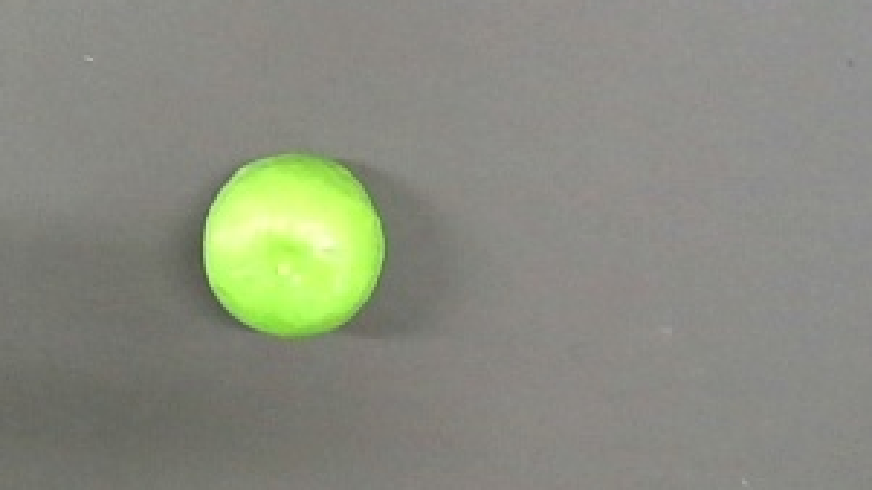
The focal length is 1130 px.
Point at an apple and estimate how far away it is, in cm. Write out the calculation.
Location: (296, 245)
Edge pixels: (201, 246), (386, 246)
Size in pixels = 386 - 201 = 185 px
Real size ~ 7.7 cm
Distance = focal length * real size / size in pixels = 1130 * 7.7 / 185 = 47.0 cm
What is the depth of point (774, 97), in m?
0.501
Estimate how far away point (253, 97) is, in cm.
50.5
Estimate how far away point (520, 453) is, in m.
0.539
